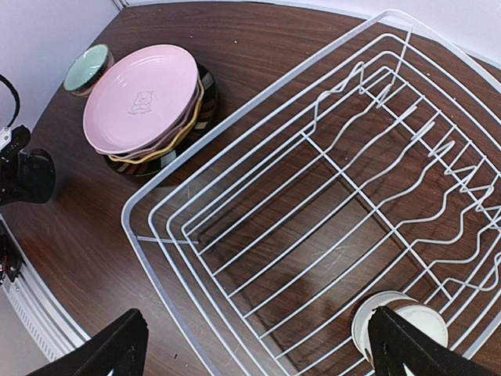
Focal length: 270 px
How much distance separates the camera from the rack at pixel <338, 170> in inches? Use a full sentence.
The rack at pixel <338, 170> appears at a camera distance of 12.5 inches.
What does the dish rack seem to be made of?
White coated metal wire
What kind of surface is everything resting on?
A dark brown wood-grain tabletop
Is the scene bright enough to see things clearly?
Yes, the scene is lit well enough that the main objects are easy to make out.
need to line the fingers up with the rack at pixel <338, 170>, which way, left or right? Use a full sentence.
To grasp the rack at pixel <338, 170>, the jaws have to slide right.
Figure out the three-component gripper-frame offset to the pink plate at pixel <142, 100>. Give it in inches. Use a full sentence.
Using the gripper's own axes, the move from the fingertips to the pink plate at pixel <142, 100> is 6.8 inches left, 2.3 inches up and 12.9 inches forward.
